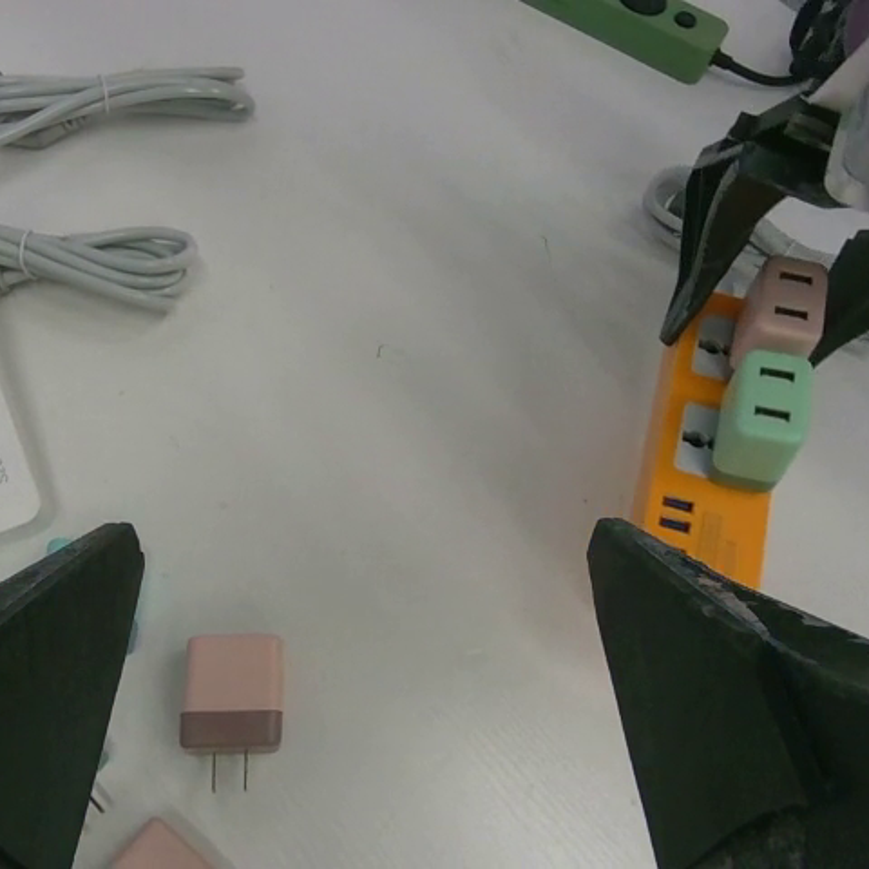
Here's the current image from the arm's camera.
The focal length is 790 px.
**If the centre marker had to be moved to sit on the green plug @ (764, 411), should the marker go left or right?**
right

**Would a gripper entering from the left border of the photo reach the green plug sooner than one entering from the right border?**
no

**Which way does the orange socket strip travel if it's shoved outward, away from the photo's middle, right or left?**
right

